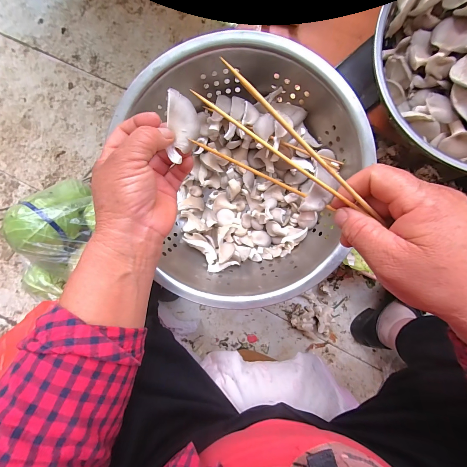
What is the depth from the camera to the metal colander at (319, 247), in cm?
37.4
